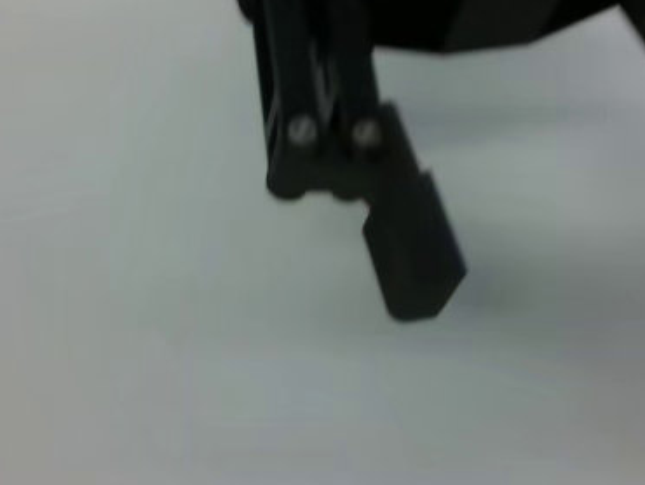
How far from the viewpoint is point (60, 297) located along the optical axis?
291 millimetres

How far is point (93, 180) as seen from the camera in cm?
32.1

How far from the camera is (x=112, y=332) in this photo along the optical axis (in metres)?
0.282

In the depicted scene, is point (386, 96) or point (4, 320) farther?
point (386, 96)

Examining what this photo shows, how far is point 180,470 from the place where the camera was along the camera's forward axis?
253 mm

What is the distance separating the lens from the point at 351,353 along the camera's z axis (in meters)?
0.274

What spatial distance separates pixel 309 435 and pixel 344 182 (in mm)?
101

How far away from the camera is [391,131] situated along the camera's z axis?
172 millimetres

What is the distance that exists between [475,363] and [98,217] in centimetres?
11.9

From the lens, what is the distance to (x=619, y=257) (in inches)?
11.48

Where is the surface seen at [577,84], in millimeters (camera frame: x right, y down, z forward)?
(83, -51, 341)

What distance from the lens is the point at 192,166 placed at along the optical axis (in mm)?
323

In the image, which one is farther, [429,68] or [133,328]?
[429,68]

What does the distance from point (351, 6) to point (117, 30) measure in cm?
21.0

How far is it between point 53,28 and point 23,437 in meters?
0.167

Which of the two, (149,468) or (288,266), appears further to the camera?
(288,266)

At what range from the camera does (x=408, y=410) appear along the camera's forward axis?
0.858 feet

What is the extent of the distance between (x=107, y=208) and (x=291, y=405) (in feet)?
0.296

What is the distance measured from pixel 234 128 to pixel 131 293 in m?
0.071

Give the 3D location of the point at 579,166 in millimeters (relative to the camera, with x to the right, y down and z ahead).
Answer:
(77, -23, 316)

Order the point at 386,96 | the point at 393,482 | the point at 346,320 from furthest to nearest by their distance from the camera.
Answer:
the point at 386,96
the point at 346,320
the point at 393,482

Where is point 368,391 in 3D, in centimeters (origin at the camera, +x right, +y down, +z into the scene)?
(1.2, 3.7, 26.6)

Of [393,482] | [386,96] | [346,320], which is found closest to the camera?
[393,482]
